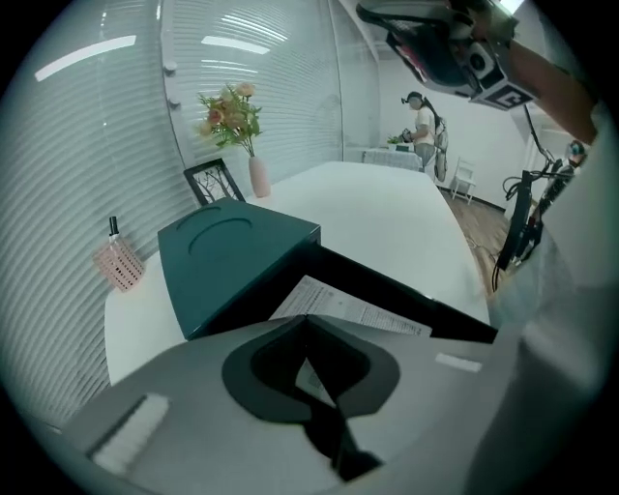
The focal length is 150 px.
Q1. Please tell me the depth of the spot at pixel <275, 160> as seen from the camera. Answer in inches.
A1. 21.2 inches.

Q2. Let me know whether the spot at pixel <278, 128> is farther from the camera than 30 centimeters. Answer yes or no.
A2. Yes.

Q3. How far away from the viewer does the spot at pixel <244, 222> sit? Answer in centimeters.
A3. 18.5 centimeters.

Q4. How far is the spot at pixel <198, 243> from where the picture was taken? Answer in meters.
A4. 0.161 meters.

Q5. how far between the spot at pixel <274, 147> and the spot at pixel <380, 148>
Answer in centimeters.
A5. 168.3 centimeters.

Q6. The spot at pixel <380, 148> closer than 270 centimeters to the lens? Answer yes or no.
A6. Yes.

